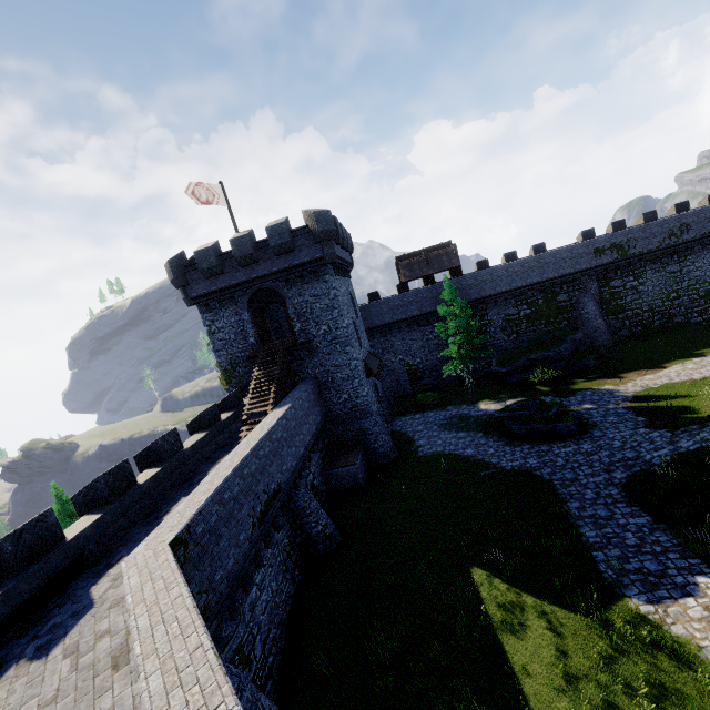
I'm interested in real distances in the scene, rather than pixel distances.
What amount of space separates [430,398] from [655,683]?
23725 millimetres

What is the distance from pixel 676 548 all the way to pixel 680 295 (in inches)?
1282

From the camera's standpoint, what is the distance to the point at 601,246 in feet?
110

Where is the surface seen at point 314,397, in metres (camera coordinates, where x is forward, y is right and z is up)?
(22.98, -2.62, -2.77)

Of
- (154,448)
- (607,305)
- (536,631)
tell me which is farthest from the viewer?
(607,305)

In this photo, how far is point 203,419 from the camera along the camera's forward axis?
1838 cm

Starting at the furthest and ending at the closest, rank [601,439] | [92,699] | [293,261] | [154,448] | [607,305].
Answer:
[607,305] → [293,261] → [601,439] → [154,448] → [92,699]

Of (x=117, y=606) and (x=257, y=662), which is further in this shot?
(x=257, y=662)

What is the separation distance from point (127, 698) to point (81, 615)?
3630 millimetres

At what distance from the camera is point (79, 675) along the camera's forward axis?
6.78 metres

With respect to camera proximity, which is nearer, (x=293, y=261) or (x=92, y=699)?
(x=92, y=699)

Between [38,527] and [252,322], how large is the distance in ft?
54.3

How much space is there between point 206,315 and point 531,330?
30.5 m

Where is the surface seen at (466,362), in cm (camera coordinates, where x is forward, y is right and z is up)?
(2895, 909, -59)

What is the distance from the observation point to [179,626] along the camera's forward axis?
5887mm

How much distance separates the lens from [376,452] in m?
24.0

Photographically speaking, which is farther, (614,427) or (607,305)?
(607,305)

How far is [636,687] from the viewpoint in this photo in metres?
9.06

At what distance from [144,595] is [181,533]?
7.02 ft

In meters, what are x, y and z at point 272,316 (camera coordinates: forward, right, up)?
(32.47, -7.56, 3.50)

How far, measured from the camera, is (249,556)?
38.8 feet

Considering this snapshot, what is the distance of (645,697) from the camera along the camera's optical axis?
8.86 m

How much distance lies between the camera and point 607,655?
979 cm
